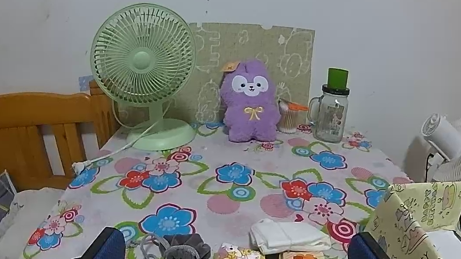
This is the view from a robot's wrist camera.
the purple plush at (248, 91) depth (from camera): 63.8 cm.
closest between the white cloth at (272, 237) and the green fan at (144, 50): The white cloth.
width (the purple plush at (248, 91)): 12.1 cm.
